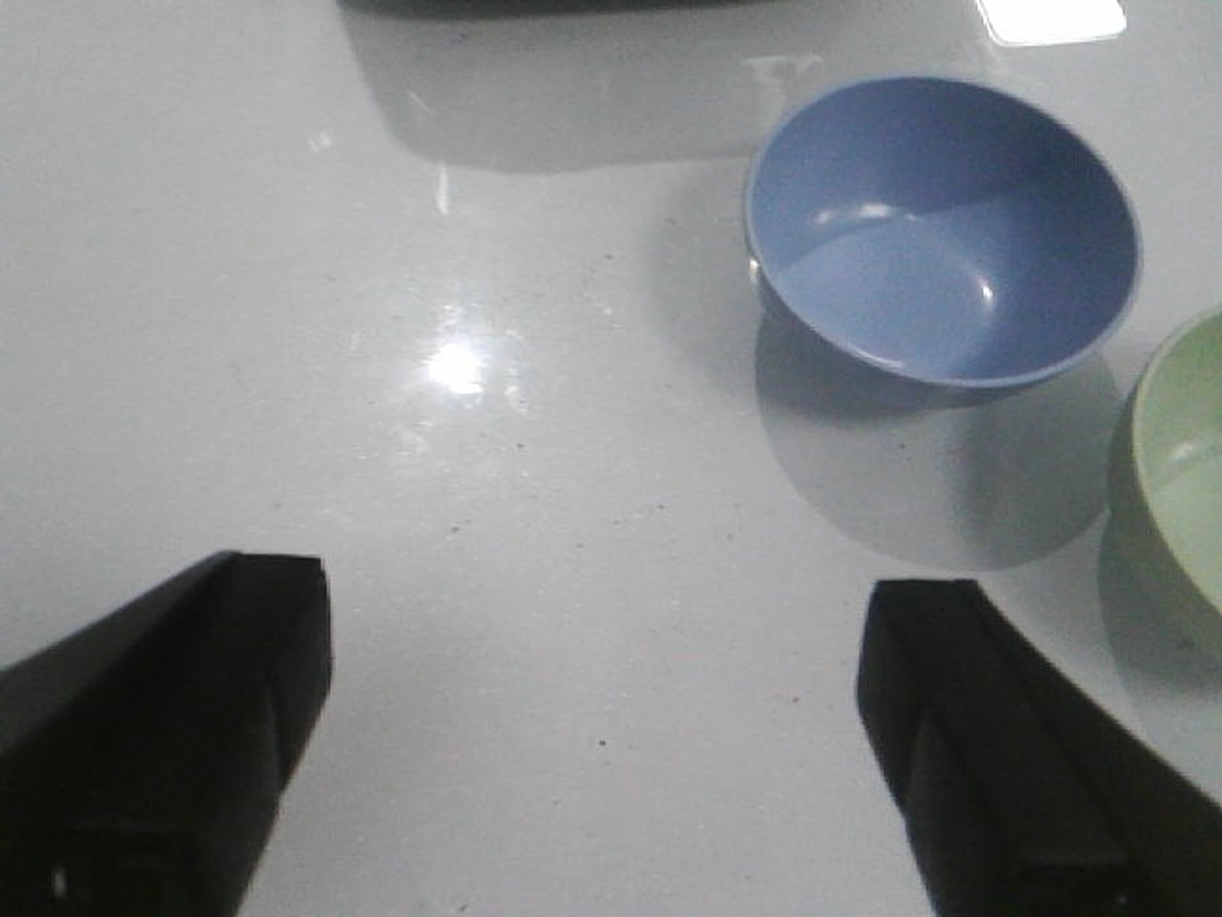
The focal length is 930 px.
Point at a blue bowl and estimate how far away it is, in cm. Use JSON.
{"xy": [936, 228], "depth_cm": 37.8}
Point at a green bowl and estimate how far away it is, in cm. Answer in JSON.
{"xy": [1186, 511], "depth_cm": 32.0}
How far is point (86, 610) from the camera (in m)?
0.305
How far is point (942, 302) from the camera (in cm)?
36.8
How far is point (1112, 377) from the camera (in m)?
0.356
